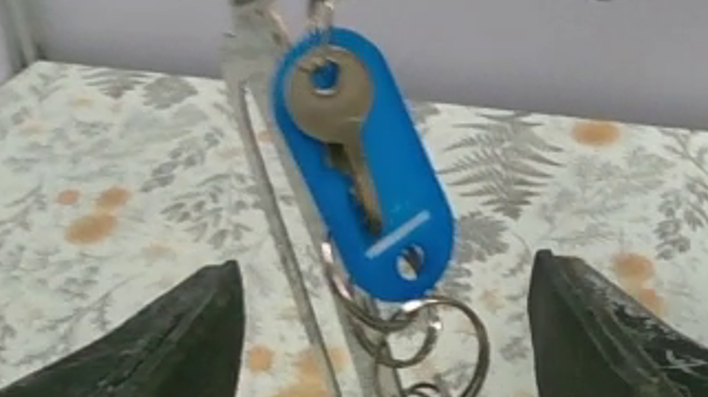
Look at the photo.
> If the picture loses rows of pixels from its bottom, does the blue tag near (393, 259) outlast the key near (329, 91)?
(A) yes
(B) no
(B)
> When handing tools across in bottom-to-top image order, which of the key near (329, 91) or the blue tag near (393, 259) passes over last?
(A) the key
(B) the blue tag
(A)
